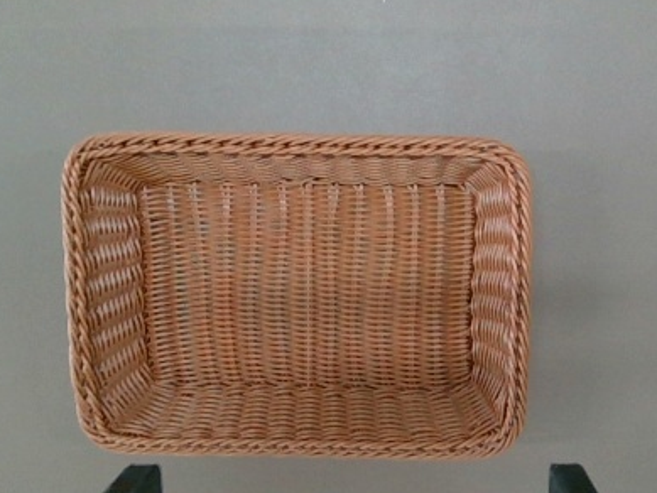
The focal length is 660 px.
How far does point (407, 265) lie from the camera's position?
530mm

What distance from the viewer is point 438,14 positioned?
50.7 cm

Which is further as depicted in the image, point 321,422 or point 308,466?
point 308,466

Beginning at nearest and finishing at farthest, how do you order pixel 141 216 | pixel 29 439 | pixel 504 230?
1. pixel 504 230
2. pixel 141 216
3. pixel 29 439

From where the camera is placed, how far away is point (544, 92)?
0.506 meters

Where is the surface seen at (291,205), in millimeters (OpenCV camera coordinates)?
(-29, -34, 534)

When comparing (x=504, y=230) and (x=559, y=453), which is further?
(x=559, y=453)

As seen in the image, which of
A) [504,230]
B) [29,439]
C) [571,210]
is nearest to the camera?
[504,230]

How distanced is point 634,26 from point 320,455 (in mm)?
414

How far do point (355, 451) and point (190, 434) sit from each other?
126mm

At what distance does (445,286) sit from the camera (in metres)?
0.529

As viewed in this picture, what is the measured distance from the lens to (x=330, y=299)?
54.1 cm

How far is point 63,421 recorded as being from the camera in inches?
22.96

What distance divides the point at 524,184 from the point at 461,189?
0.073 m

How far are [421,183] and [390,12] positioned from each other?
0.137 metres

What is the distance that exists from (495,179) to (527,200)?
31 mm

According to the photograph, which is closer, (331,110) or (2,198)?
(331,110)

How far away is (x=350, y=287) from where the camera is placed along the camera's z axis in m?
0.538

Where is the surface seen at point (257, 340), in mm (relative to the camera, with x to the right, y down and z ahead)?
(-57, 77, 553)

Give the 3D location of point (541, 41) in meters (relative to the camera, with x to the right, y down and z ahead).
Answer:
(0.169, -0.163, 0.501)

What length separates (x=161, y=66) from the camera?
0.536 metres

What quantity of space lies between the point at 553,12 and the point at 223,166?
0.933 feet

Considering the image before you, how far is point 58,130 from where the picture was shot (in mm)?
551
